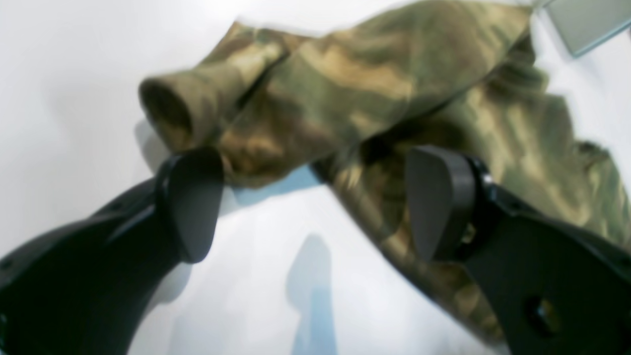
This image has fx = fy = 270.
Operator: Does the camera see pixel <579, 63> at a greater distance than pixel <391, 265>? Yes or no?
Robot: Yes
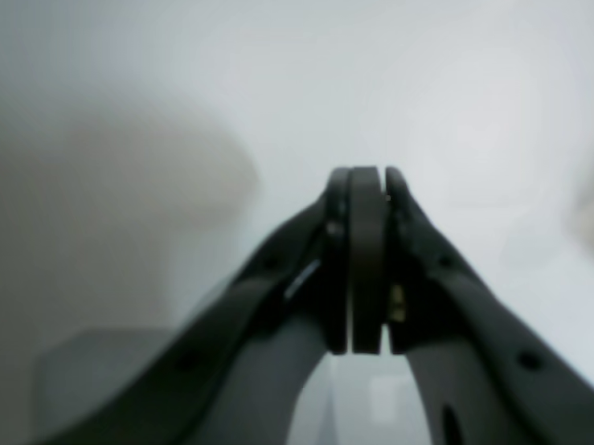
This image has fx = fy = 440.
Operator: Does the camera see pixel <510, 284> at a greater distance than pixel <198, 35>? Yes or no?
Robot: No
